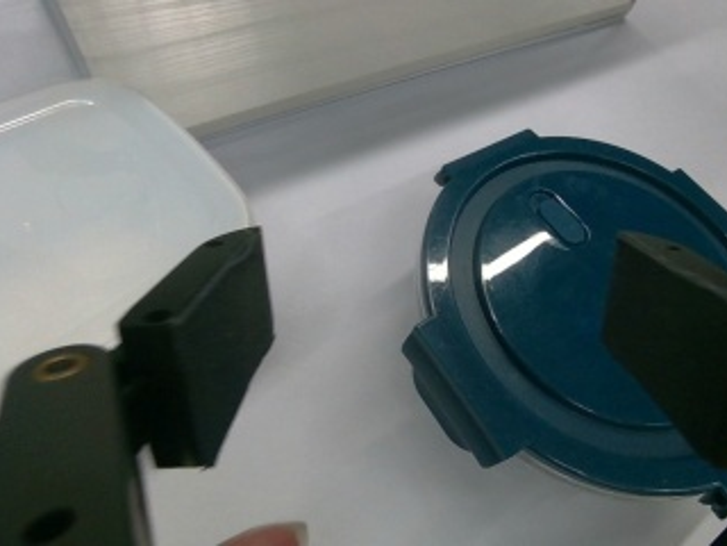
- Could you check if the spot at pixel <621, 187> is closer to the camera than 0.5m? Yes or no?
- yes
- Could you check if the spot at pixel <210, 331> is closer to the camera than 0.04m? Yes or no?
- no
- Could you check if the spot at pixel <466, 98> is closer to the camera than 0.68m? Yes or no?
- yes
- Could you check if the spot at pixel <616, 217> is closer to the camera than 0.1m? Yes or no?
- no
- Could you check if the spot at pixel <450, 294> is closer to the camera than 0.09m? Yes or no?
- no
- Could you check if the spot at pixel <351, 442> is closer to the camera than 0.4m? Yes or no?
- yes
